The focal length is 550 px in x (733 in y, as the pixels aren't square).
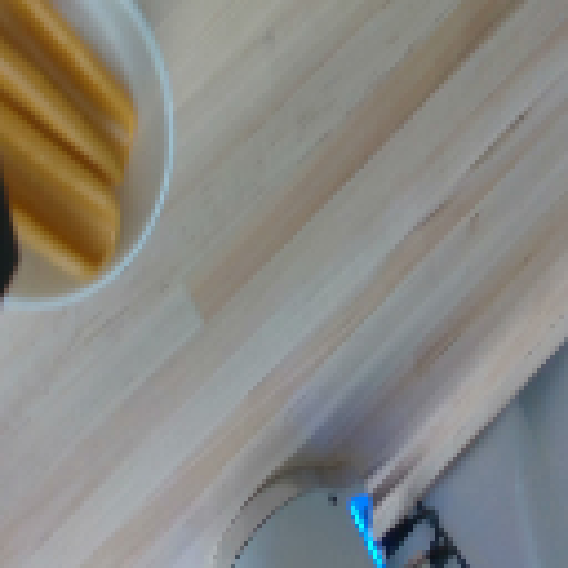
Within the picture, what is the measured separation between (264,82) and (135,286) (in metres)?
0.12

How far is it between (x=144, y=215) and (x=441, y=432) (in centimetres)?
42.8

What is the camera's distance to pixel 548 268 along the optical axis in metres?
0.56

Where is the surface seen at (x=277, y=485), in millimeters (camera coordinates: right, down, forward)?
(-6, 128, 463)

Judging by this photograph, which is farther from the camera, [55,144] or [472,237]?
[472,237]

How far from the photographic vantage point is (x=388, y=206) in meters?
0.41

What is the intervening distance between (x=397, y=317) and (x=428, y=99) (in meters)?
0.15

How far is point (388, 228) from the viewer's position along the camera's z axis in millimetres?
421

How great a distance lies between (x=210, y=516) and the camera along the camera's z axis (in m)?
0.46

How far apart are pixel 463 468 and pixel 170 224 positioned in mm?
447

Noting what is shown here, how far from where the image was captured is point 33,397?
331 millimetres

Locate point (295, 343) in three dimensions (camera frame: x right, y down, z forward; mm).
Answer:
(8, 36, 424)

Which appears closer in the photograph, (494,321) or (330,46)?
(330,46)

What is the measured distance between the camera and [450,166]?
1.399 ft

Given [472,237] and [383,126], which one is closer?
[383,126]

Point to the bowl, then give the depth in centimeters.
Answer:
(64,144), 24.4 centimeters

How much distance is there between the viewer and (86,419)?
1.169ft

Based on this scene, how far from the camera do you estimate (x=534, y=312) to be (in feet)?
1.93
